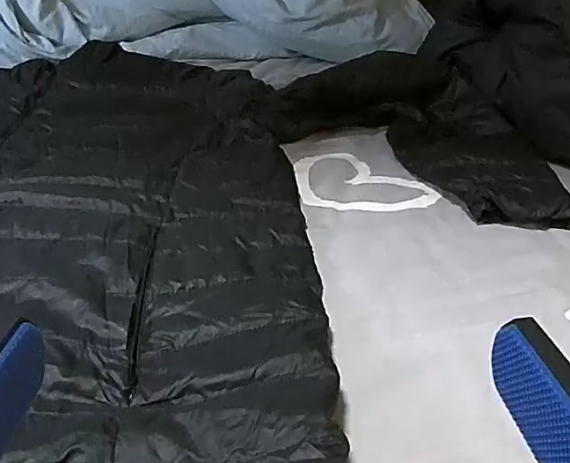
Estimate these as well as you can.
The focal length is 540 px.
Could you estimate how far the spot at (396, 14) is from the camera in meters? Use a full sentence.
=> From where the picture was taken, the spot at (396, 14) is about 0.88 meters away.
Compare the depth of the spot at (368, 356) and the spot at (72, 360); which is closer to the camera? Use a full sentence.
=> Between the spot at (368, 356) and the spot at (72, 360), the lens is nearest to the spot at (72, 360).
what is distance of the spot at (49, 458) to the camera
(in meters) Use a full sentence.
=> The camera sees the spot at (49, 458) at a depth of 0.21 meters.
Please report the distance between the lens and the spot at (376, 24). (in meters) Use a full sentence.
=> Along the camera's viewing axis, the spot at (376, 24) is 0.86 meters out.
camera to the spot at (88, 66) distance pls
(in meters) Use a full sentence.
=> In this image, the depth of the spot at (88, 66) is roughly 0.55 meters.
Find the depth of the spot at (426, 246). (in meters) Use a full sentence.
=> Looking through the camera, the spot at (426, 246) is about 0.42 meters away.
